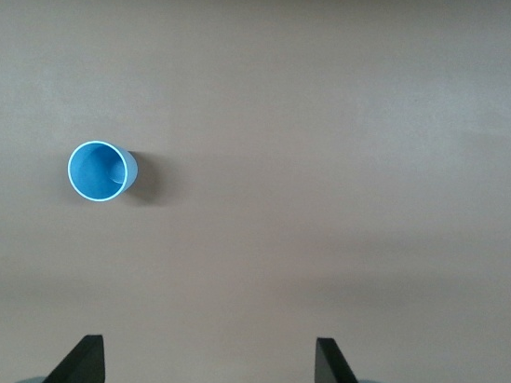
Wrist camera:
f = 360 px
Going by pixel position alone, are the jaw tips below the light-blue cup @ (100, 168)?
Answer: Yes
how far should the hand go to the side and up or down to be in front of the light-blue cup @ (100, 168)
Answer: 7.5 inches to the left and 3.3 inches up
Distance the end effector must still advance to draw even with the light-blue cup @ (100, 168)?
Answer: Roughly 15.6 inches
